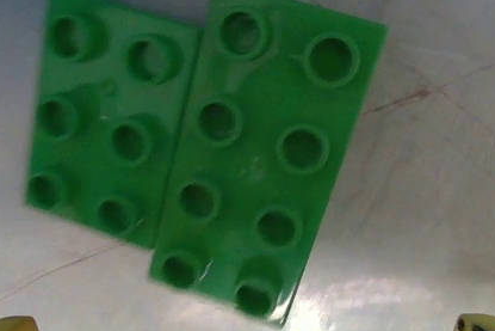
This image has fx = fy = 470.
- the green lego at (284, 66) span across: 3.0 cm
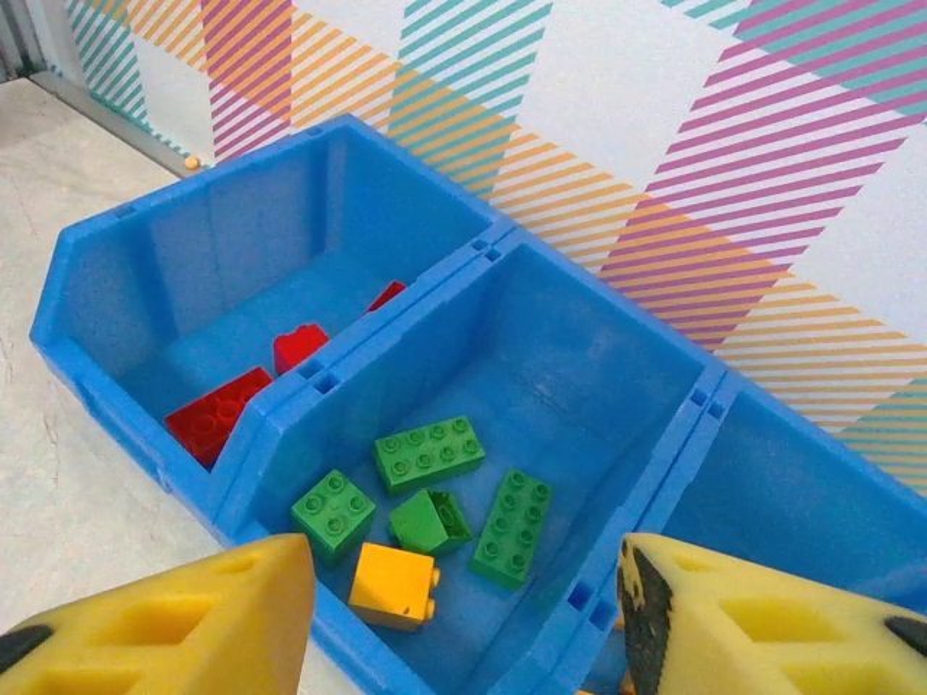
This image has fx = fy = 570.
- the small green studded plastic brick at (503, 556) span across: 3.1 cm
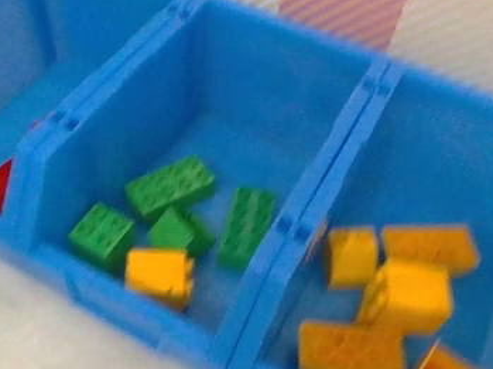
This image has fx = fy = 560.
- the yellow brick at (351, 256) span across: 3.5 cm
